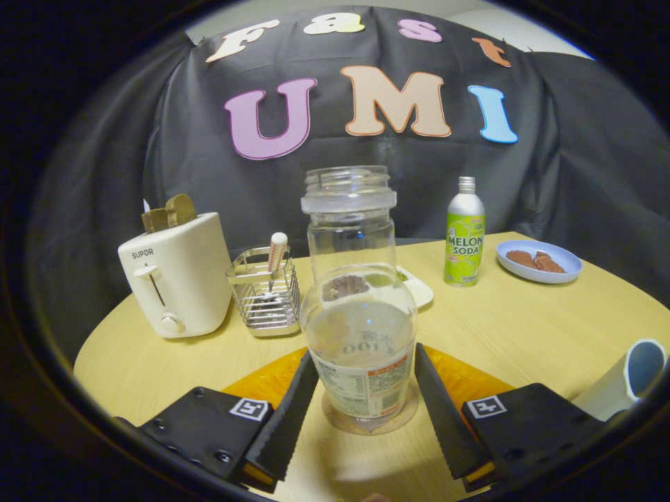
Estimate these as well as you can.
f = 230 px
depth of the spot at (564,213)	576 millimetres.
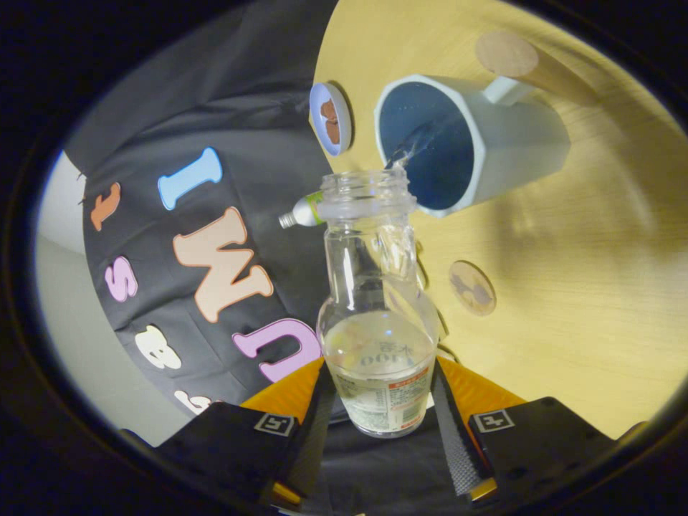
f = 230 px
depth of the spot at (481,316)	276 millimetres.
